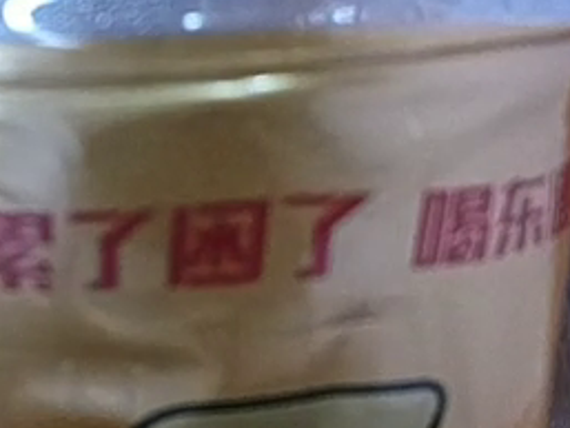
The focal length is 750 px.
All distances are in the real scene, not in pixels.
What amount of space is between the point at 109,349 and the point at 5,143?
0.015m

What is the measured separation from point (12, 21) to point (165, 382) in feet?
0.088

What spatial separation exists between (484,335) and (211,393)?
2.1 centimetres

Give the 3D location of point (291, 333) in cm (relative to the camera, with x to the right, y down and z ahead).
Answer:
(0.1, 0.8, 5.1)

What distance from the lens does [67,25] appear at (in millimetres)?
47

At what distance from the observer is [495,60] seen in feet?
0.171

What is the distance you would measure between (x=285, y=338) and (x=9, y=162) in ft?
0.071

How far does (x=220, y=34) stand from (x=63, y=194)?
1.4 centimetres

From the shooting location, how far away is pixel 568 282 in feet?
1.492

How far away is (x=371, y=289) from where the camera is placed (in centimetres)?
5.2

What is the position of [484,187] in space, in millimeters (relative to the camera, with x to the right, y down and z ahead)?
(14, -2, 53)

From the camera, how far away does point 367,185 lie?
50 millimetres

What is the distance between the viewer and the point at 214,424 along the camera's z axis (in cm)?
5.1

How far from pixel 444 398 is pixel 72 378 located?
27 mm

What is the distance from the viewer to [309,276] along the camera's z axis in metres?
0.050

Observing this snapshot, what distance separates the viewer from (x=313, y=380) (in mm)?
51

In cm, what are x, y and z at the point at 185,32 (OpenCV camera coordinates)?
(-0.6, -1.2, 4.7)

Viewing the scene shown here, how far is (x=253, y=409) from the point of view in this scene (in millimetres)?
51
